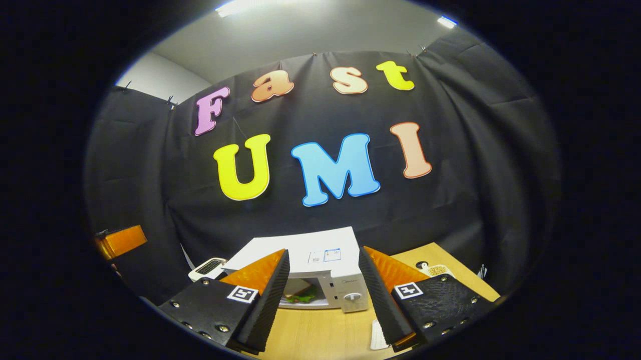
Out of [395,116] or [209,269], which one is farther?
[395,116]

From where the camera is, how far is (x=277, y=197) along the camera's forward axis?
63.4cm

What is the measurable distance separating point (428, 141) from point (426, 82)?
1.483ft

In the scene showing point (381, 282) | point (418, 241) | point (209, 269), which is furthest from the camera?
point (418, 241)

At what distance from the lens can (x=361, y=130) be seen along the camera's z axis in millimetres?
651

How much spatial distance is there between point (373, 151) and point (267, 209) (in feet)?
1.733

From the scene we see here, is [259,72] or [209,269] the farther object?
[259,72]

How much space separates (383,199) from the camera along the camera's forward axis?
0.649 meters

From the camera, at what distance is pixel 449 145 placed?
608mm

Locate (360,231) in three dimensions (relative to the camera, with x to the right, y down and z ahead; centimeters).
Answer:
(16.8, 23.4, 64.7)

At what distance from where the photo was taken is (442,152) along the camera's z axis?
622 mm

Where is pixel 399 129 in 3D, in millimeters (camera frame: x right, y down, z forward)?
(366, -288, 647)

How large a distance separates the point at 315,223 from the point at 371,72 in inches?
36.31

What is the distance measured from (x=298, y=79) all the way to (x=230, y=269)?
902 mm

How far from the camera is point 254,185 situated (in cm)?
61.9

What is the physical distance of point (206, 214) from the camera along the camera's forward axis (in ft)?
2.071

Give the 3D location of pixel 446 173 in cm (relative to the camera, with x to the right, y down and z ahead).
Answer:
(62.6, -5.7, 61.7)

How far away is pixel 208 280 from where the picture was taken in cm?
6.4

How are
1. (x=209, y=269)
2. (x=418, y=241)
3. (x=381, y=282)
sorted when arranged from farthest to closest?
(x=418, y=241)
(x=209, y=269)
(x=381, y=282)

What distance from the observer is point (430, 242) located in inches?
24.18

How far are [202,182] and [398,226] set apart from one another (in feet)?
3.142

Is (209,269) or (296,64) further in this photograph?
(296,64)

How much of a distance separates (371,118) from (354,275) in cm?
68.6
